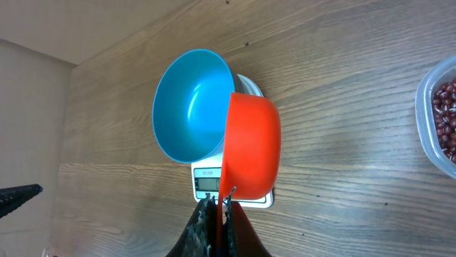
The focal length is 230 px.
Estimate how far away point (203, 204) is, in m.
0.084
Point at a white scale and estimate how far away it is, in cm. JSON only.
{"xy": [206, 168], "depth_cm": 40.4}
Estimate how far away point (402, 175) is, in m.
0.261
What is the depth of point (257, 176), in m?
0.101
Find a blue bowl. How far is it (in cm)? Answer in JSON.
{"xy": [198, 82], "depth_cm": 40.4}
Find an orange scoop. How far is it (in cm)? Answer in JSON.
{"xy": [254, 163], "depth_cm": 10.0}
